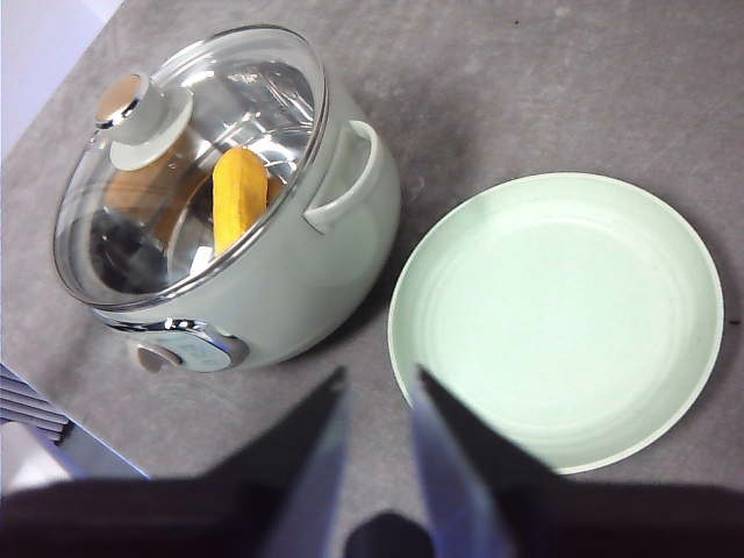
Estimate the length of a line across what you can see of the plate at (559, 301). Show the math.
True size ≈ 19.5 cm
Opposite edges: (420, 245), (705, 380)
Apparent size = √((705 - 420)² + (380 - 245)²) = 315 px
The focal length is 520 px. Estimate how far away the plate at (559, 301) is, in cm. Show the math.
Depth = focal length · true size / apparent size = 520 · 19.5 / 315 = 32.2 cm
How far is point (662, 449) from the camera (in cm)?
28.6
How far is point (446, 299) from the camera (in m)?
0.379
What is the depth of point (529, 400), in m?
0.322
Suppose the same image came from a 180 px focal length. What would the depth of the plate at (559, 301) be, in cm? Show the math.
Depth = focal length · true size / apparent size = 180 · 19.5 / 315 = 11.1 cm
